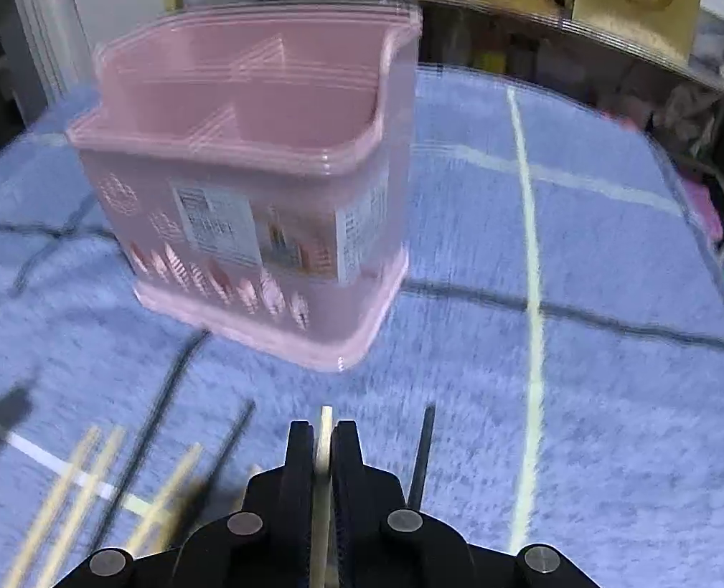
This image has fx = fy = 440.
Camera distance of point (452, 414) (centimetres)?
18.9 centimetres from the camera.
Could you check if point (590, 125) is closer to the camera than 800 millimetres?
Yes.
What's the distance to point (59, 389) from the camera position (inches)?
Around 7.6 inches.
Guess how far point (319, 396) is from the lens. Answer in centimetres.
19.6 centimetres.
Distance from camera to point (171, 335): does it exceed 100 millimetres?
Yes.
